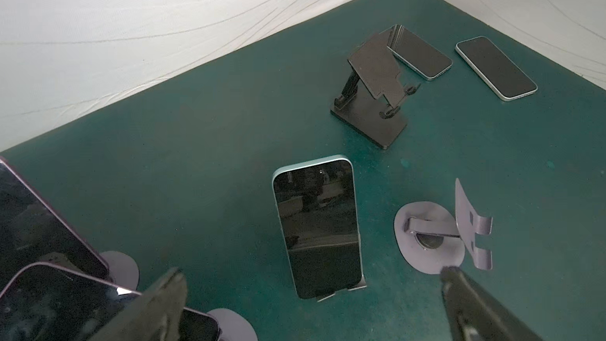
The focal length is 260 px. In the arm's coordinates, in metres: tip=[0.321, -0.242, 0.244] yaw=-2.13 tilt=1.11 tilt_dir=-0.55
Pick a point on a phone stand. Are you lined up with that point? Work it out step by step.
Phone stand: pixel (435, 237)
Spot straight below the gripper: (316, 325)
Gap right in the picture ≈ 0.149 m
Gap up in the picture ≈ 0.081 m
Picture right, in the arm's axes = (cos(yaw), sin(yaw)) = (cos(-2.13), sin(-2.13)) = (-0.531, -0.848)
Picture up, in the arm's axes = (-sin(yaw), cos(yaw)) = (0.848, -0.531)
Move = gap right × picture right + gap up × picture up = 0.149 × (-0.531, -0.848) + 0.081 × (0.848, -0.531) = (-0.010, -0.169) m
New position = tip + move = (0.321, -0.242) + (-0.010, -0.169) = (0.311, -0.411) m
Distance to move = √((-0.010)² + (-0.169)²) = 0.169 m
Lined up (within 0.02 m)? 0.169 ≥ 0.02, so no
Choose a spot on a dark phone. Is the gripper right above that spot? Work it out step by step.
Dark phone: pixel (52, 305)
Spot straight below the gripper: (316, 325)
Gap right in the picture ≈ -0.176 m
Gap up in the picture ≈ 0.006 m
Picture right, in the arm's axes = (cos(yaw), sin(yaw)) = (cos(-2.13), sin(-2.13)) = (-0.531, -0.848)
Picture up, in the arm's axes = (-sin(yaw), cos(yaw)) = (0.848, -0.531)
Move = gap right × picture right + gap up × picture up = -0.176 × (-0.531, -0.848) + 0.006 × (0.848, -0.531) = (0.099, 0.146) m
New position = tip + move = (0.321, -0.242) + (0.099, 0.146) = (0.420, -0.096) m
Distance to move = √(0.099² + 0.146²) = 0.176 m
Lined up (within 0.02 m)? 0.176 ≥ 0.02, so no
